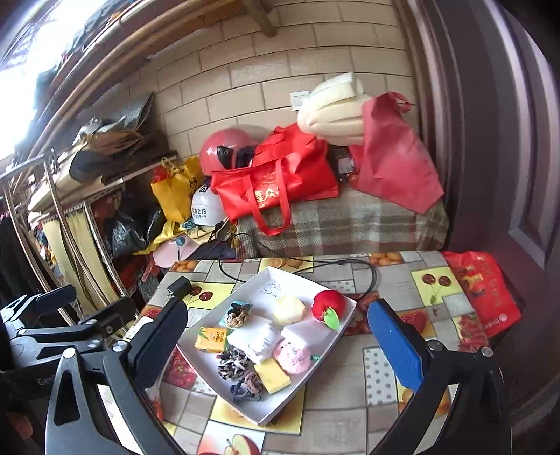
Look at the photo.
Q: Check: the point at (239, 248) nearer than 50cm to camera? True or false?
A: False
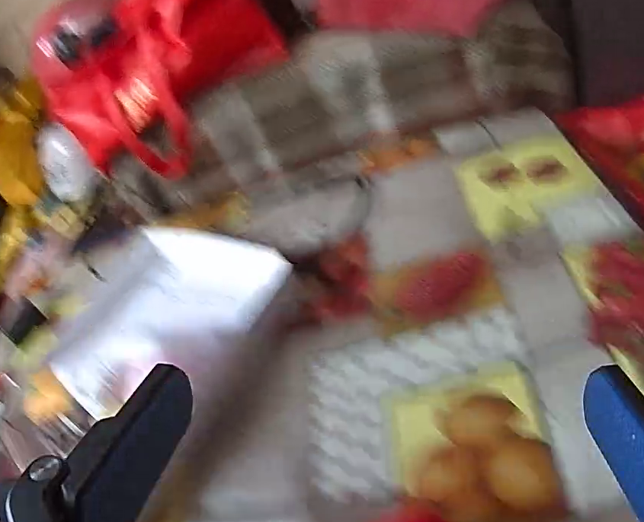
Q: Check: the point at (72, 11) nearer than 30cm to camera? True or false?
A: False
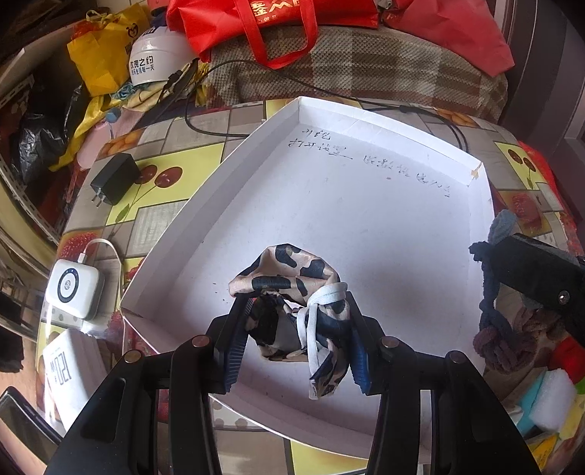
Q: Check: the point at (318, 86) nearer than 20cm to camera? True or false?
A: False
